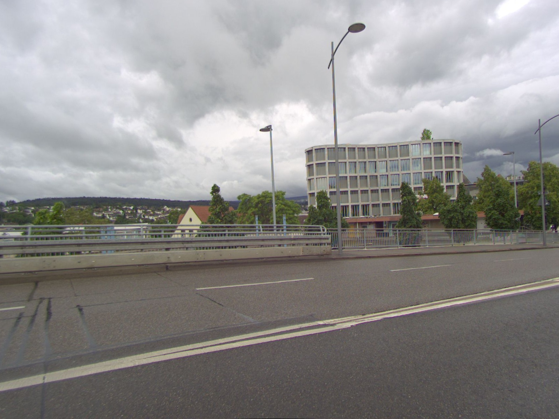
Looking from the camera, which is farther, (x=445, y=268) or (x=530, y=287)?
(x=445, y=268)

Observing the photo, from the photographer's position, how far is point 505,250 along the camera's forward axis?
1726cm

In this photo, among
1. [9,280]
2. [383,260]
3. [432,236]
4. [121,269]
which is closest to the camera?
[9,280]

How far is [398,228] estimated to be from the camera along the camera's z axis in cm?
2095

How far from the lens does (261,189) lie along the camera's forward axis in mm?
62984

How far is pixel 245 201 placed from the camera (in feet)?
213

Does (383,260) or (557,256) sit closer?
(383,260)

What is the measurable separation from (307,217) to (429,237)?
789 cm

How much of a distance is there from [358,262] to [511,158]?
25313 millimetres

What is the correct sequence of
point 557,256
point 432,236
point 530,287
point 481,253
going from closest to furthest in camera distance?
1. point 530,287
2. point 557,256
3. point 481,253
4. point 432,236

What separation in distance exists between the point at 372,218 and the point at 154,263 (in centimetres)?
4951

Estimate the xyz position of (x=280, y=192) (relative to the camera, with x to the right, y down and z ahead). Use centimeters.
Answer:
(14, -300, 6250)

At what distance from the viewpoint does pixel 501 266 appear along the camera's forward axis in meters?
10.5

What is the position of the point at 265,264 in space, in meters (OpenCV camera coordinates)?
(-0.47, 1.81, 11.70)

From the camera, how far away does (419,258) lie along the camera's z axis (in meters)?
12.9

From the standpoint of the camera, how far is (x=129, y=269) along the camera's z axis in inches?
378

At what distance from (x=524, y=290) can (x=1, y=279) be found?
448 inches

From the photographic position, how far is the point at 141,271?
9666mm

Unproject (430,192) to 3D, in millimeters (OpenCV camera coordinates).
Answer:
(27123, -2948, 62036)

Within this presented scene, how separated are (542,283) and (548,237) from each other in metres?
27.7

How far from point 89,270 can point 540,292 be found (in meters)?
10.3

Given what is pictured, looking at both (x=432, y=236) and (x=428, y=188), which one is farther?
(x=428, y=188)

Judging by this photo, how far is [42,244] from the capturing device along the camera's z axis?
8642 millimetres
